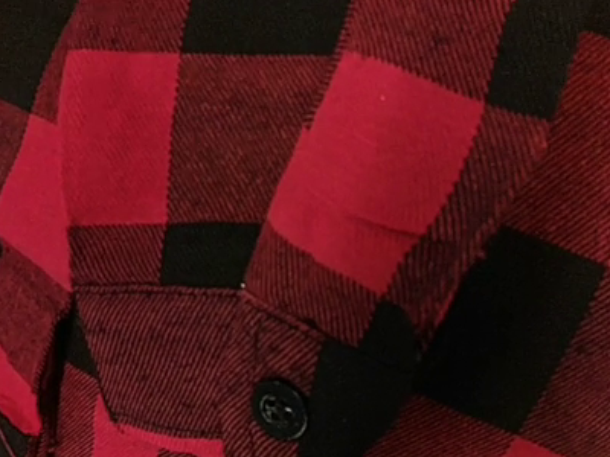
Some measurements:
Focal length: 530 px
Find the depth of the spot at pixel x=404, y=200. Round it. About 8 cm.
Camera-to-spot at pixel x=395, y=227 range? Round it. About 8 cm.
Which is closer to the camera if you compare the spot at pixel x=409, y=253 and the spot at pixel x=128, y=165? The spot at pixel x=409, y=253.
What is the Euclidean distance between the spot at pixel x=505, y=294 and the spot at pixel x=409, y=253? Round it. About 2 cm.
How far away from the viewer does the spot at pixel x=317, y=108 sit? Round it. About 9 cm.
